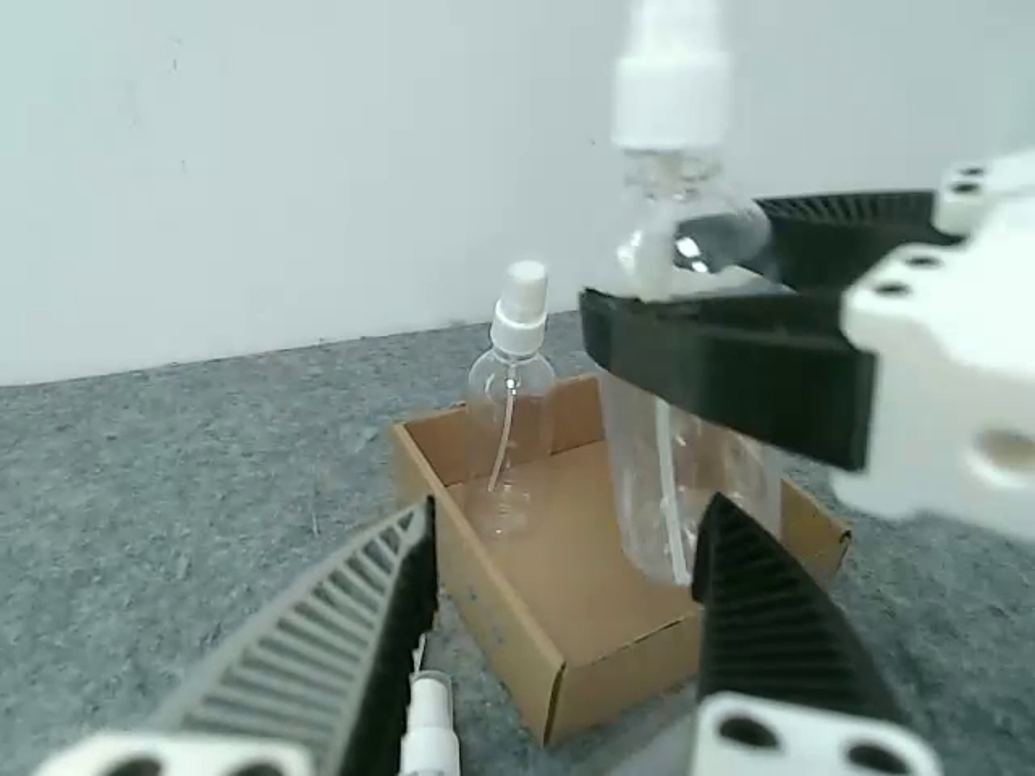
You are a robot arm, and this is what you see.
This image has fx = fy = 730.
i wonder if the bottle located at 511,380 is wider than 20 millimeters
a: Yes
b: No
a: Yes

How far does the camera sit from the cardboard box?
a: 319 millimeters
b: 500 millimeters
a: 319 millimeters

